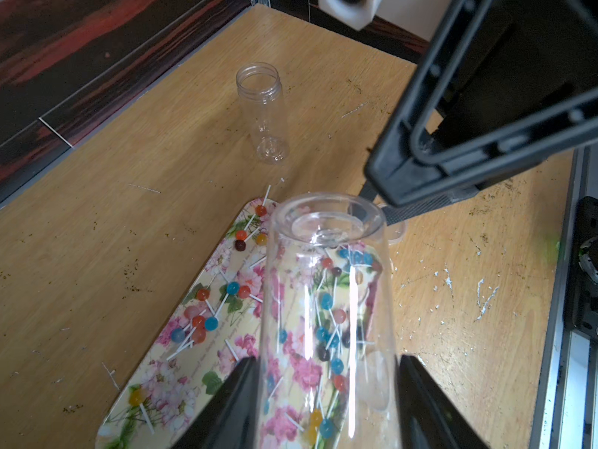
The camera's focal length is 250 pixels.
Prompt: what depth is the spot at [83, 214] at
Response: I'd say 0.374m.

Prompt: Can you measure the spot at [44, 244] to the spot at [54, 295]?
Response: Somewhere around 0.073m.

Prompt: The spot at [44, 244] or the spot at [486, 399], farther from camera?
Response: That's the spot at [44, 244].

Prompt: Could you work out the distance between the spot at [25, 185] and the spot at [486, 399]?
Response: roughly 0.648m

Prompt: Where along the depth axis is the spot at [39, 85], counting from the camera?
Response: I'd estimate 0.384m.

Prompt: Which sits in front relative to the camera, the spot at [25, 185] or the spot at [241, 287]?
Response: the spot at [241, 287]

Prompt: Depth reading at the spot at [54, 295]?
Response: The spot at [54, 295] sits about 0.328m away.

